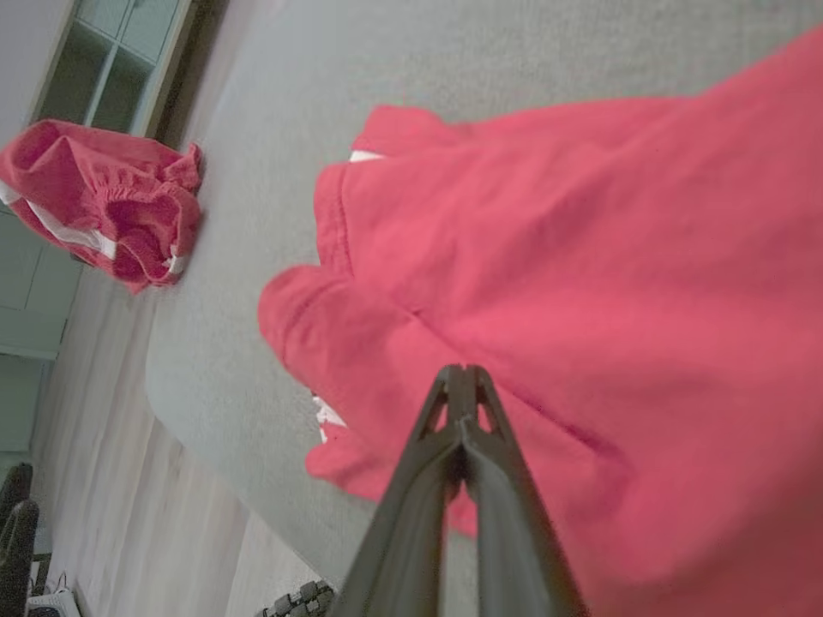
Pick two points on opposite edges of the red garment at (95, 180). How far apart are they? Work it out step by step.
Physical size ~ 13.5 cm
Edges: (82, 258), (104, 131)
Size in pixels = sqrt((104 - 82)**2 + (258 - 131)**2) = 129 px
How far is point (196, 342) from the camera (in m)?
0.394
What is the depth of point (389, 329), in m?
0.167
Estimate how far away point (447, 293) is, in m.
0.164
